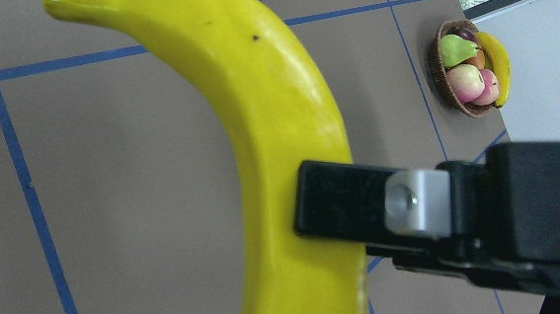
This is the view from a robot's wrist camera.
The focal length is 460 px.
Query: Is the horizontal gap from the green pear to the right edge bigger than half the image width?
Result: No.
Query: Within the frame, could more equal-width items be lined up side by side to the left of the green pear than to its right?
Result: Yes.
